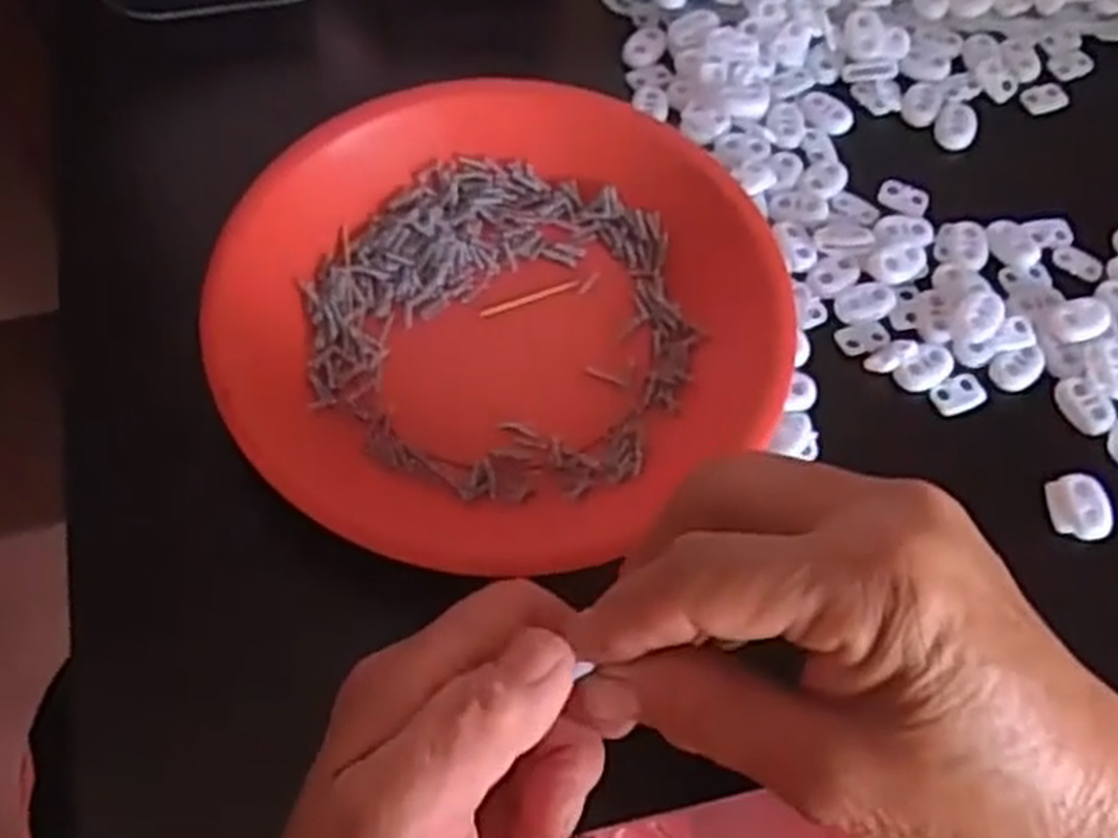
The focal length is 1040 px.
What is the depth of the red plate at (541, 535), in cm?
36.4
